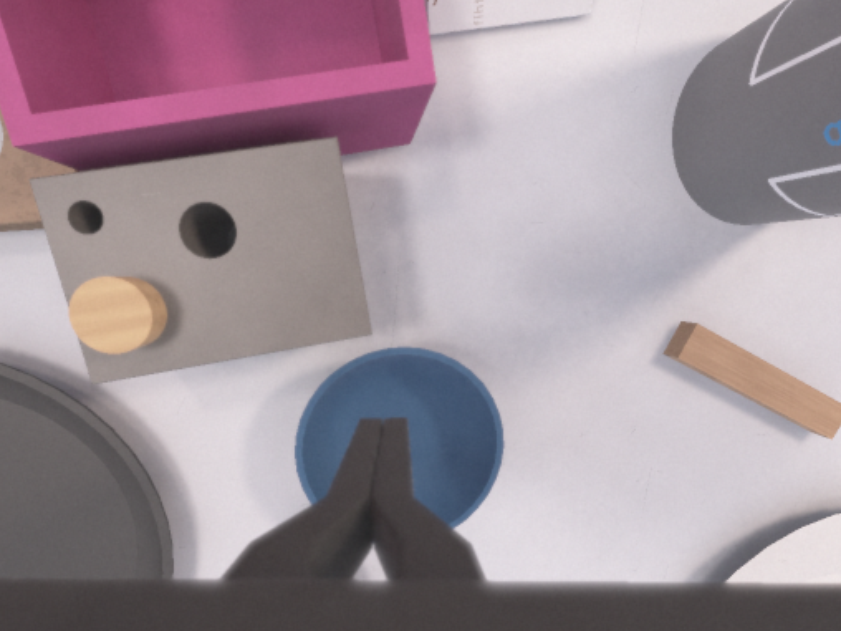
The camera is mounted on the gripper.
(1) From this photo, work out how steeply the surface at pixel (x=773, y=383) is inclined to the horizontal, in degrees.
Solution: 0 deg
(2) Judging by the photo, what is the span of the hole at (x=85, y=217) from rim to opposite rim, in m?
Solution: 0.010 m
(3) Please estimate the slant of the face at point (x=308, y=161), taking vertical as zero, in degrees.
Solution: 90 deg
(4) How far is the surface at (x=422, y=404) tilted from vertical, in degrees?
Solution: 90 deg
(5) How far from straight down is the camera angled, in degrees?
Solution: 10 deg
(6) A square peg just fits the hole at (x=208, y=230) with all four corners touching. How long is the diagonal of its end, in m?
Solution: 0.017 m
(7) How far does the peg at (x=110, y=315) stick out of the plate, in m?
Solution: 0.010 m
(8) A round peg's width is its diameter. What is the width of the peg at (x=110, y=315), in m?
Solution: 0.022 m
